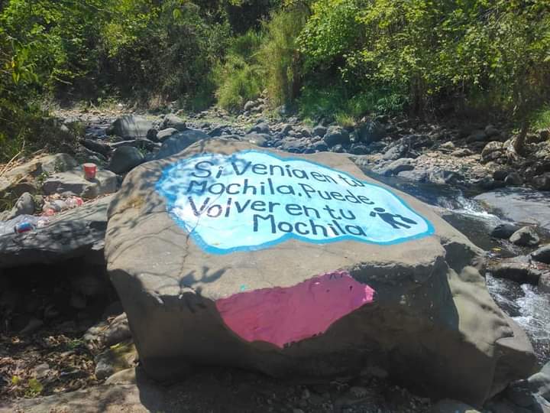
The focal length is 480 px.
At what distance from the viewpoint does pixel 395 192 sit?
3834mm

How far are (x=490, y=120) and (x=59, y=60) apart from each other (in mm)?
8359

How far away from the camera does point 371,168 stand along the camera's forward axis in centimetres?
849

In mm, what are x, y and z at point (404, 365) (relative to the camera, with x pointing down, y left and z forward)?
(925, -752, 2777)

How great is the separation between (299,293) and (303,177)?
1.43m

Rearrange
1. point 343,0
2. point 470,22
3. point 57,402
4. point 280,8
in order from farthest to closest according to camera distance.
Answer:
1. point 280,8
2. point 343,0
3. point 470,22
4. point 57,402

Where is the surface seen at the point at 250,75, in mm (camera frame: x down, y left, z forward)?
(-4125, 758, 15062)

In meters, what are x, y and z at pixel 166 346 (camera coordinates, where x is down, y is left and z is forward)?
(0.74, 0.57, 2.53)

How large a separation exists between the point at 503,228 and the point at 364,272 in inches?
161

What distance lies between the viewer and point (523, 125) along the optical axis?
787cm

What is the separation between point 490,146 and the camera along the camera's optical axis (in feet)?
28.1

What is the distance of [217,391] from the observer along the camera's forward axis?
256cm

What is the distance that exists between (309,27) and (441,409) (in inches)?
441

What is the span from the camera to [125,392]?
8.25 ft

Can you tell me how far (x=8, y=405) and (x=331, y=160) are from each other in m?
3.01

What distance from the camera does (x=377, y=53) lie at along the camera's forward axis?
32.9 feet

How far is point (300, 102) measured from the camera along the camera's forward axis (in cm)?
1269

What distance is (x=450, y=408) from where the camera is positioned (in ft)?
8.59

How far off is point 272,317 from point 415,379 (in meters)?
1.03

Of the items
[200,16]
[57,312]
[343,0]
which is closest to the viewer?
[57,312]

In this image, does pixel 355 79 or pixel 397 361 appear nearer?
pixel 397 361

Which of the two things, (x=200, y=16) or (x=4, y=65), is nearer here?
(x=4, y=65)
